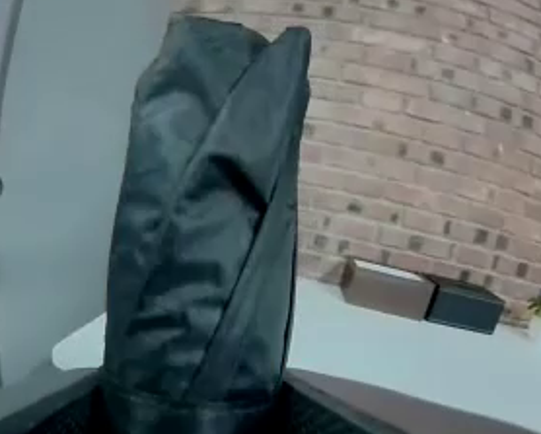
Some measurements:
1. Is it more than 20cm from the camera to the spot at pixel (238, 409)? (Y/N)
N.
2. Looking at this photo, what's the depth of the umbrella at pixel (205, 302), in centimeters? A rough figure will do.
About 8cm.
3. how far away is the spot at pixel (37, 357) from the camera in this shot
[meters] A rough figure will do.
About 0.43m.
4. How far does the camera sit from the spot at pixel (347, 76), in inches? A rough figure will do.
About 30in.
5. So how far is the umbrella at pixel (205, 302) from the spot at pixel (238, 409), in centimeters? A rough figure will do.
About 4cm.
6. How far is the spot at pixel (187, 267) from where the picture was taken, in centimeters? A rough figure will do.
About 8cm.
